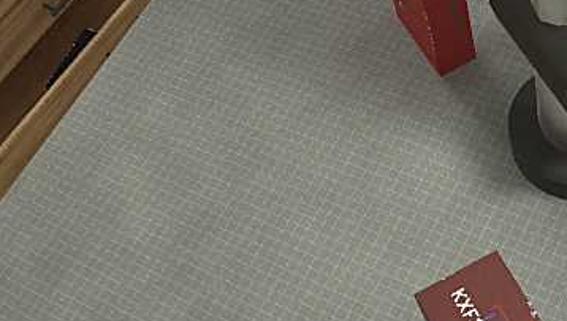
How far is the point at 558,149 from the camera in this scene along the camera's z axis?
68.7 centimetres

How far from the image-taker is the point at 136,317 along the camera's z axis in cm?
76.1

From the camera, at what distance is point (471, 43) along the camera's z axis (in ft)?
2.531

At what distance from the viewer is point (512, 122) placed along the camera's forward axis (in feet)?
2.330

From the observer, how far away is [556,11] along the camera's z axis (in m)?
0.543

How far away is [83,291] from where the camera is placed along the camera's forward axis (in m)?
0.788

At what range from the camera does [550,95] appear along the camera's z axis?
24.86 inches

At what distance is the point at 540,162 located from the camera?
68.6 cm
